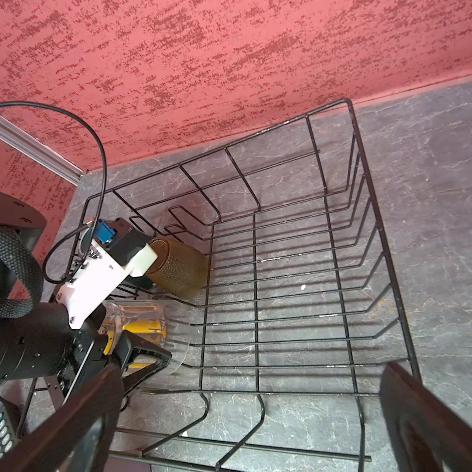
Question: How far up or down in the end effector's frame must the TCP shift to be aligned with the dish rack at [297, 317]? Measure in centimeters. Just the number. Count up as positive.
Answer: -15

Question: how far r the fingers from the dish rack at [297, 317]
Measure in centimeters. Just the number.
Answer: 25

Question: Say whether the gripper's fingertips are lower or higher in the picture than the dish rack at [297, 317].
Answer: lower

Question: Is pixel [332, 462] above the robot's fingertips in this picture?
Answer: no

